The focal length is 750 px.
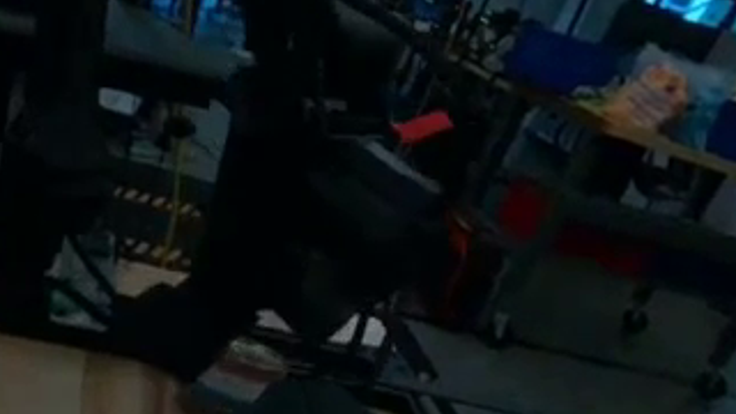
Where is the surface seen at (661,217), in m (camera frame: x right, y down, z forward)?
(1.333, 0.064, 3.775)

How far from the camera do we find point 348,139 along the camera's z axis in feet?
1.350

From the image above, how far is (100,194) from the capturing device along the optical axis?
55.4cm

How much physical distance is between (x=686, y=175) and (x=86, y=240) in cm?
363.7

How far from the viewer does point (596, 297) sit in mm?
3994

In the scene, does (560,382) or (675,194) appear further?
(675,194)

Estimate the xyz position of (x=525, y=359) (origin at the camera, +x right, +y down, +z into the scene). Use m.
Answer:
(0.672, 0.677, 3.383)

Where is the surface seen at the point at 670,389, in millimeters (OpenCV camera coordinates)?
(1370, 856, 3663)

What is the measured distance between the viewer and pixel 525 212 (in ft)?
12.088

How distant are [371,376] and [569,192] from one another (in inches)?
118.31

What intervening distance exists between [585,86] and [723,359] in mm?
1520

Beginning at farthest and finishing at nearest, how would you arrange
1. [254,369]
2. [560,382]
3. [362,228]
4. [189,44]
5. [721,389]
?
1. [721,389]
2. [560,382]
3. [189,44]
4. [254,369]
5. [362,228]

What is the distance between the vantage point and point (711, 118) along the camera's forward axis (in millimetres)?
3501

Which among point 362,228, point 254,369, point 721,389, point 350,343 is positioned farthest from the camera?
point 721,389

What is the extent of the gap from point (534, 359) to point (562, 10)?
3004 millimetres

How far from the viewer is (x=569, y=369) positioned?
11.374ft

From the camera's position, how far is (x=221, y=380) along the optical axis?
22.42 inches

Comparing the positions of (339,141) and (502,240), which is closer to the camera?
(339,141)

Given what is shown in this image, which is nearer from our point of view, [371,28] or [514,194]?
[371,28]

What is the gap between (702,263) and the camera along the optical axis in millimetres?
4079

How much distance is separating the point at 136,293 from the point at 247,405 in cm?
20.2

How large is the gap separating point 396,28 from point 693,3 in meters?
5.655

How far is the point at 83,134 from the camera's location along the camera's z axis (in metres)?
0.538
